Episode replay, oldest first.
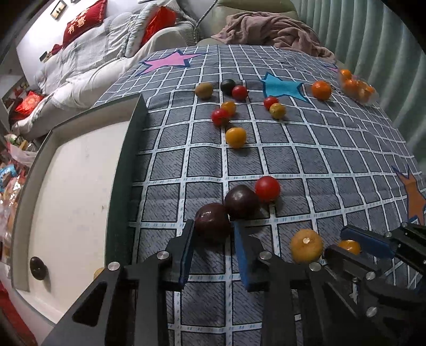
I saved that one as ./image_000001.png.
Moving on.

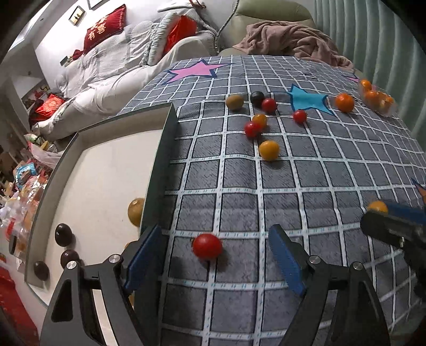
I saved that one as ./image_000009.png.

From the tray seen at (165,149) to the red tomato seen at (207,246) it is 118 mm.
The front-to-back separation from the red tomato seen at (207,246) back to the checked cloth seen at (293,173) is 47 mm.
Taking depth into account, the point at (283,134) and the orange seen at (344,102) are 167 mm apart.
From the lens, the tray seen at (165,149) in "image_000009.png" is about 178 mm away.
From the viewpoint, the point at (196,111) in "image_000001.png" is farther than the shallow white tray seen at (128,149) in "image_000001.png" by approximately 55 mm.
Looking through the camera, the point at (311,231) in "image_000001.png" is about 101 mm away.
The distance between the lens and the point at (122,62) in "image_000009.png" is 1152 mm.
